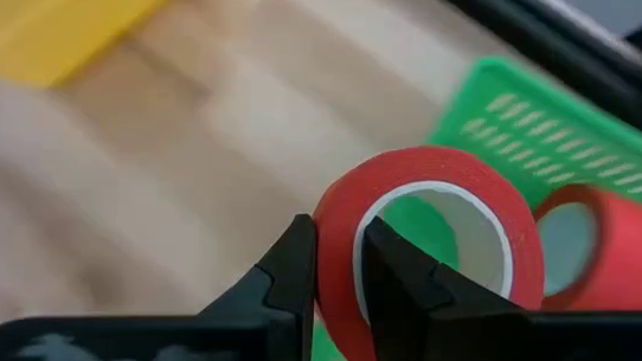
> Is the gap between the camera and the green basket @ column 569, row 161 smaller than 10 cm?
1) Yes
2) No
2
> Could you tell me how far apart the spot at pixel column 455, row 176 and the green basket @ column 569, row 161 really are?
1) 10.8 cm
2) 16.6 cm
1
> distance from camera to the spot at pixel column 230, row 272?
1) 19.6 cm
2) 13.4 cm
1
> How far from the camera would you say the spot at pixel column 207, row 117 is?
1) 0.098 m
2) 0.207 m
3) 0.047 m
2
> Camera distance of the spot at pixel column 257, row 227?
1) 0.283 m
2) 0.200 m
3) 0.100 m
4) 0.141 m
2
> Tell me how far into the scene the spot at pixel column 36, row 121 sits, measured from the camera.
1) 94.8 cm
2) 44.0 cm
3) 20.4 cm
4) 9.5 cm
3
